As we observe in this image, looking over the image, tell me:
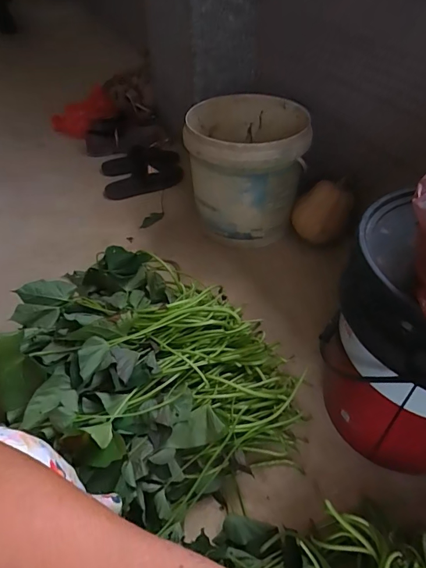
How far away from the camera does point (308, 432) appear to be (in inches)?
29.64

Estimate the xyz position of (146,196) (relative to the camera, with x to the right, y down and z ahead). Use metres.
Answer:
(-0.212, -0.279, 1.310)

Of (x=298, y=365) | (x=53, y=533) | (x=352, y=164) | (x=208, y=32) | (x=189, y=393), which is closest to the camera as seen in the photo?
(x=53, y=533)

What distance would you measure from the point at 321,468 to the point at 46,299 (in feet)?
1.949

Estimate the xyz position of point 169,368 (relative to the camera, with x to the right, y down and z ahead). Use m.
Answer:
(-0.074, 0.144, 0.697)

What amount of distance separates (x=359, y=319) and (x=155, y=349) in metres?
0.349

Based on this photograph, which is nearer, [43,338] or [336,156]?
[43,338]

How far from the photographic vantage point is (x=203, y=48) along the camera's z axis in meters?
1.223

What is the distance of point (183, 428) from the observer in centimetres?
65.2

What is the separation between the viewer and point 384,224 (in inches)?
22.84

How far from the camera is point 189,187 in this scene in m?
1.334

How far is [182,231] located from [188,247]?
77 millimetres

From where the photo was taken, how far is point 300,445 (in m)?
0.734

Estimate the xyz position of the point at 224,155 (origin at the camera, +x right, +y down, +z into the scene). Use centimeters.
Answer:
(2.6, -28.8, 92.4)

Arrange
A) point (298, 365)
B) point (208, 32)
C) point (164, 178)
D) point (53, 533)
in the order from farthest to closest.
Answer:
1. point (164, 178)
2. point (208, 32)
3. point (298, 365)
4. point (53, 533)

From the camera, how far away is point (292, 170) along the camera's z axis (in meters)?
0.977

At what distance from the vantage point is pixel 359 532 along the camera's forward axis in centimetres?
56.4

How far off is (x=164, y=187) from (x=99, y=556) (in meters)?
1.221

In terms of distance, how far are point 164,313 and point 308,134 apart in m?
0.522

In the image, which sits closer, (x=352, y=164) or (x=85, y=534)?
(x=85, y=534)

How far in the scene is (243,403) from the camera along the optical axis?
0.713 metres

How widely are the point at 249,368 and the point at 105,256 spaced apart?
1.470 ft
